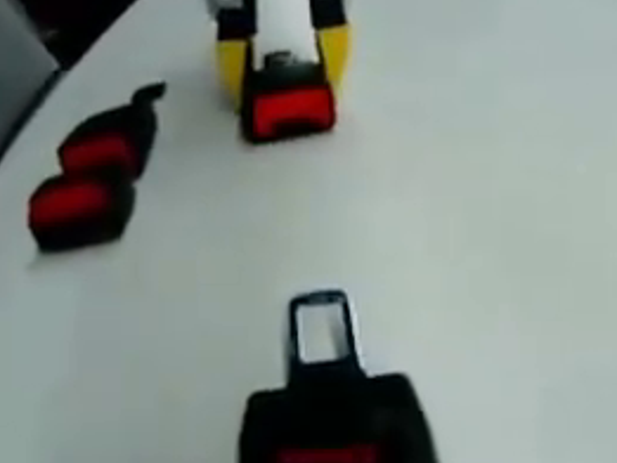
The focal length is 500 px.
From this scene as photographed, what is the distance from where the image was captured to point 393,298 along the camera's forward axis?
18.1cm

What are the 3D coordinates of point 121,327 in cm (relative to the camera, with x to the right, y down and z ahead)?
(-7.6, 3.8, 18.9)

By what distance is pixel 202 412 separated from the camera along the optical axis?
6.04 inches

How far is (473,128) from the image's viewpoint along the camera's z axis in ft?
0.897

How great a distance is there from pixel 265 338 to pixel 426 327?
2.25 inches

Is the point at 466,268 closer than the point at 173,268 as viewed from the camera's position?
Yes

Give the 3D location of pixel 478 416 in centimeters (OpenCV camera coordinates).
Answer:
(5.2, 5.6, 13.8)

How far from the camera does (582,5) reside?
1.632 feet

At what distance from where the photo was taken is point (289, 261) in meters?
0.205

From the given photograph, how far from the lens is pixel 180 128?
0.324 metres

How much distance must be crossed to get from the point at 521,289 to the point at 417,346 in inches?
1.90

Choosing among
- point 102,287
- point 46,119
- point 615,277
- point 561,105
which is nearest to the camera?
point 615,277

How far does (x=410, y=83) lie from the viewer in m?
0.331

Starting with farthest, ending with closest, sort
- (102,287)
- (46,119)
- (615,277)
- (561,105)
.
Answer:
(46,119), (561,105), (102,287), (615,277)

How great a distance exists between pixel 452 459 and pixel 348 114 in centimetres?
22.4

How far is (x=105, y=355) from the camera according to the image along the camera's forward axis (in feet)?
0.584

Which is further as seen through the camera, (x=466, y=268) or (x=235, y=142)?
(x=235, y=142)

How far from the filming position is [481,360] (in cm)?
15.4

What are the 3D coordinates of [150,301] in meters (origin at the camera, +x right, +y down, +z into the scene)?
(-0.066, 0.028, 0.198)

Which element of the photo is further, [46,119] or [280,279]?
[46,119]

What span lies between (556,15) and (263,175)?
1.358 ft

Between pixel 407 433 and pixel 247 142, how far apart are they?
216mm

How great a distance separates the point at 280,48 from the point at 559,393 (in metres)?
0.380
